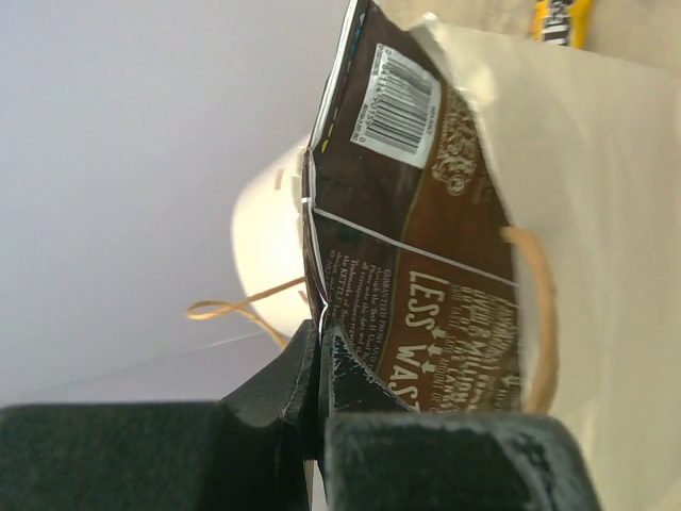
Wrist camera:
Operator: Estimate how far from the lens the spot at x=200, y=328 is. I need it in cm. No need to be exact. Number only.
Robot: 67
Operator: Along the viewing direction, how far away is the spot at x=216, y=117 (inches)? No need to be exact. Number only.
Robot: 21
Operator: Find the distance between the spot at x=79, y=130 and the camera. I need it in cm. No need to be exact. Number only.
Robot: 44
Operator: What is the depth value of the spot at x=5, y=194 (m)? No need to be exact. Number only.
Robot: 0.43
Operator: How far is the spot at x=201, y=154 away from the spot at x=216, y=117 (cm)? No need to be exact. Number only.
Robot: 5
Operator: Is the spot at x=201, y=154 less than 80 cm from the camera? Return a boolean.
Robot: true
